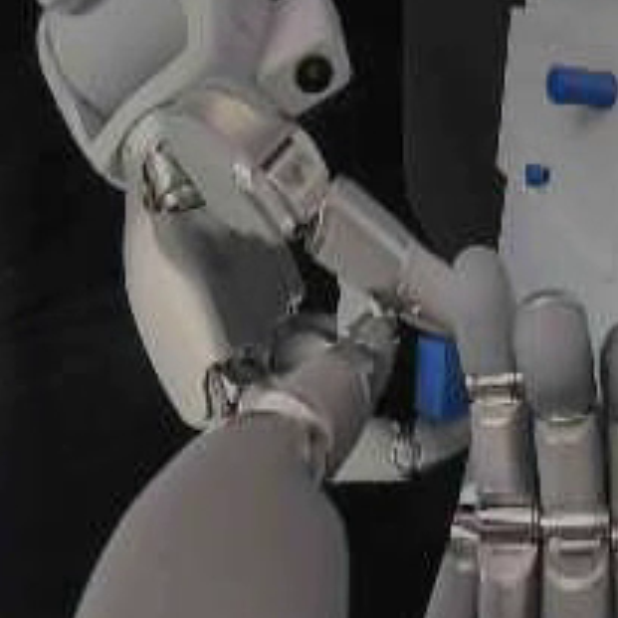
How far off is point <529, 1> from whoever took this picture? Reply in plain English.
The distance from the camera to point <529, 1> comes out to 23.7 cm.
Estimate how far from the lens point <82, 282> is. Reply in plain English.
Point <82, 282> appears at a camera distance of 135.2 cm.
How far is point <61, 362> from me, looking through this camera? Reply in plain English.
Measured from the camera, point <61, 362> is 111.1 cm away.
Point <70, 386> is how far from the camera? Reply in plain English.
The range from the camera to point <70, 386> is 103.8 cm.
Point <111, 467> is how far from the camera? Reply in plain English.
The distance from the camera to point <111, 467> is 83.0 cm.
